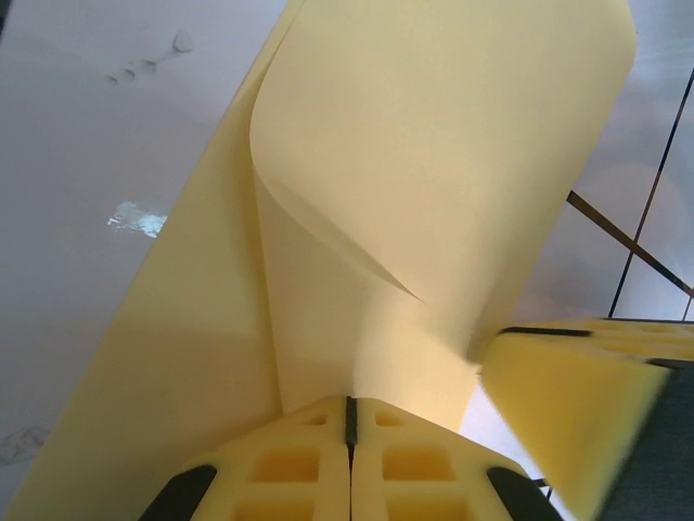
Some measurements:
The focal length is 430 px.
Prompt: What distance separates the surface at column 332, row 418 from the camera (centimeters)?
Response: The surface at column 332, row 418 sits about 8.0 centimeters away.

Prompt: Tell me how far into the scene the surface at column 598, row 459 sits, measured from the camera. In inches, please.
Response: I'd say 3.2 inches.

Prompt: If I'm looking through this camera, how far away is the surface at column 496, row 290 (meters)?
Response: 0.119 meters from the camera.

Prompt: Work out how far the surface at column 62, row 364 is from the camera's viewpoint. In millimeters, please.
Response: The surface at column 62, row 364 sits about 60 millimeters away.

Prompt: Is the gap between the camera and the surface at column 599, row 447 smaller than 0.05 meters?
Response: no

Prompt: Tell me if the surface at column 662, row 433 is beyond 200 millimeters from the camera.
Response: no

